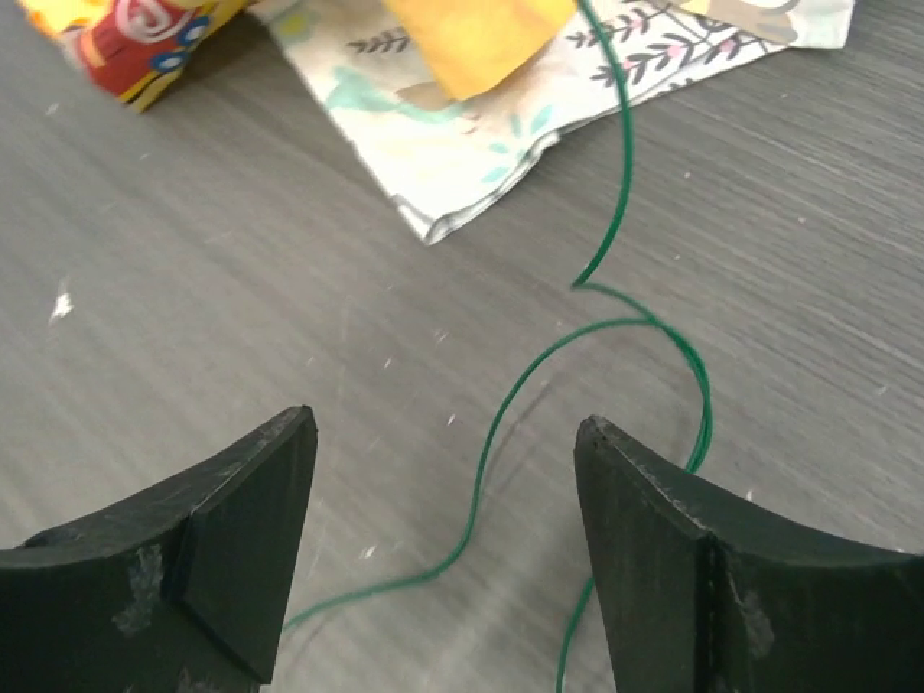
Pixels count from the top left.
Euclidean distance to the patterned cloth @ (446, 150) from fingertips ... 15.3cm.
